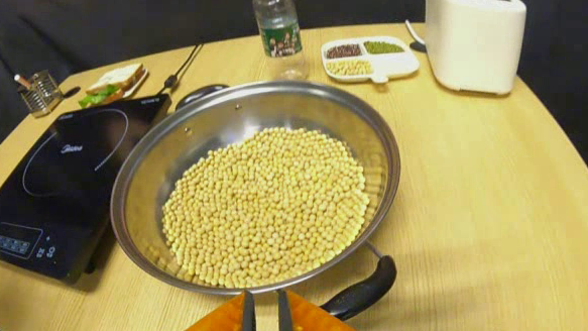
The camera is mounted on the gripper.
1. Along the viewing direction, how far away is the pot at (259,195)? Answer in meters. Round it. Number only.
0.30
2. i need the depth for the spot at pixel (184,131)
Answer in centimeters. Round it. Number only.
34
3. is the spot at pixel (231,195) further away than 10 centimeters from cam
yes
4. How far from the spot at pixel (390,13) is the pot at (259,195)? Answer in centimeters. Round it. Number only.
68
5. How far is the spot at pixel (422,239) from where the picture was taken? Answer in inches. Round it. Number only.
10
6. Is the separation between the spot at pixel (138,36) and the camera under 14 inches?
no
